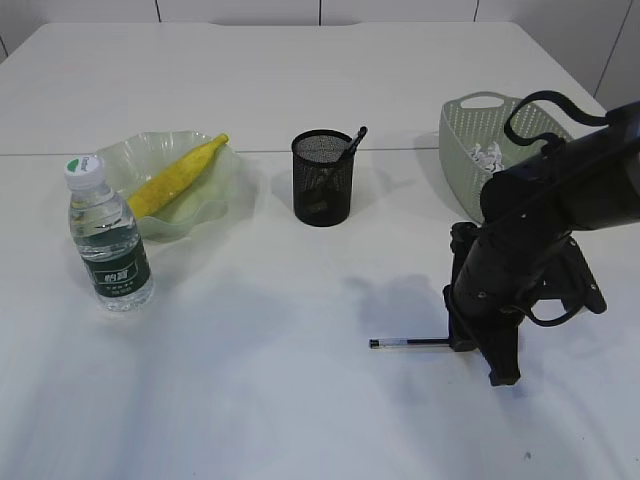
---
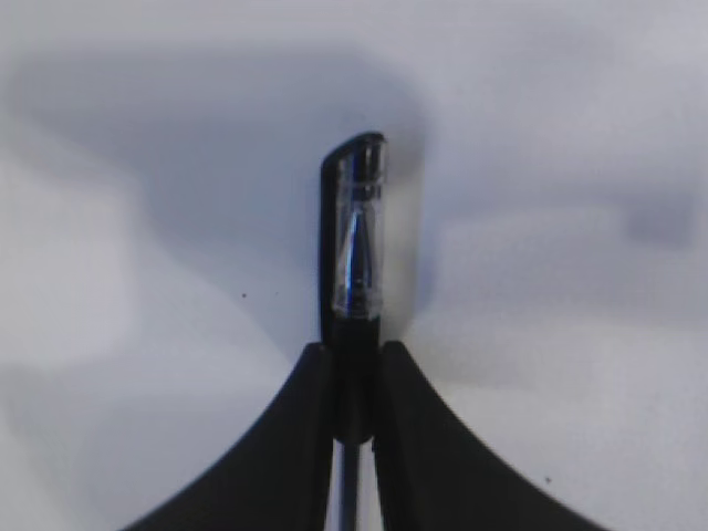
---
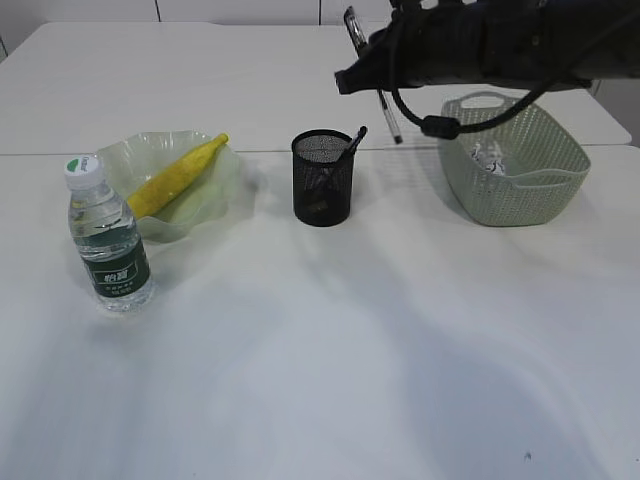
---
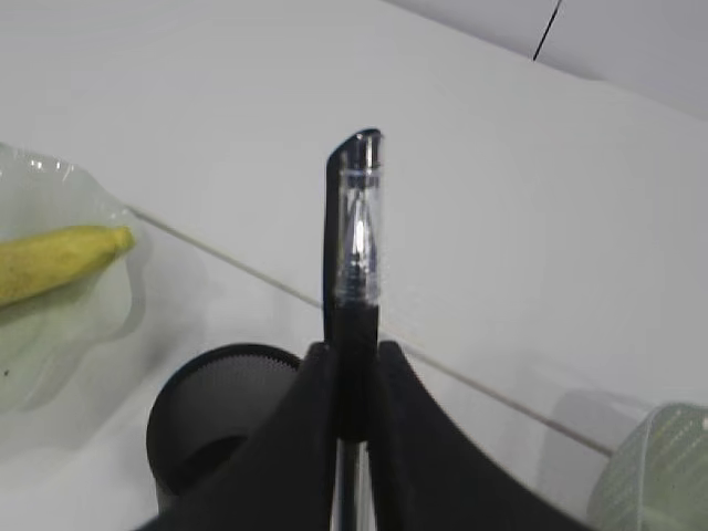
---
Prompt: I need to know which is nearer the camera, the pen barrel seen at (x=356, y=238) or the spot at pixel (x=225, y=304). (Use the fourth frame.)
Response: The pen barrel seen at (x=356, y=238) is closest.

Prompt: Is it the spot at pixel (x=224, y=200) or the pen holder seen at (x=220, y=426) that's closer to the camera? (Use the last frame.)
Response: I'd say the pen holder seen at (x=220, y=426).

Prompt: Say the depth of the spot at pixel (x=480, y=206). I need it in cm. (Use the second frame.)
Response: Looks like 10.7 cm.

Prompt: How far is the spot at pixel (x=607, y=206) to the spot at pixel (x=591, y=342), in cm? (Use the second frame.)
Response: I'd say 2.9 cm.

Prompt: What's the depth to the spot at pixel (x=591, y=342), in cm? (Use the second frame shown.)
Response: I'd say 11.2 cm.

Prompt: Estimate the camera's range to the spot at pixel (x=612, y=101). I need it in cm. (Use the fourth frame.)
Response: Depth: 75.8 cm.

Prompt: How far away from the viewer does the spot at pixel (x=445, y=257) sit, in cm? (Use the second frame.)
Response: 11.2 cm from the camera.

